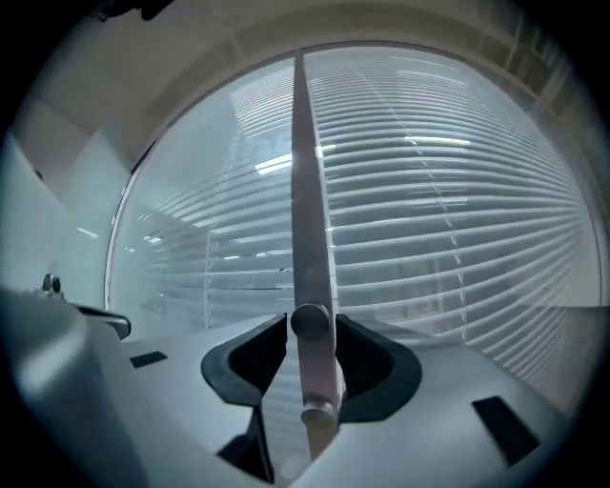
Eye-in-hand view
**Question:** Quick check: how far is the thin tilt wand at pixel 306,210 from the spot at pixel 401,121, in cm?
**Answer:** Somewhere around 20.8 cm.

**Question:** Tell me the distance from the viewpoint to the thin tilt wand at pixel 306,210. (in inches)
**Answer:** About 5.3 in.

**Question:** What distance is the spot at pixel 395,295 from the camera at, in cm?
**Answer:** It's 11.1 cm away.

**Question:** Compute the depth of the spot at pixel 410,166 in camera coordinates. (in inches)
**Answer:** Close to 5.4 in.

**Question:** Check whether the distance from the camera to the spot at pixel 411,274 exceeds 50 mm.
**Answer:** Yes

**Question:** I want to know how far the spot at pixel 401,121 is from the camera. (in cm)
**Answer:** It's roughly 15.3 cm from the lens.

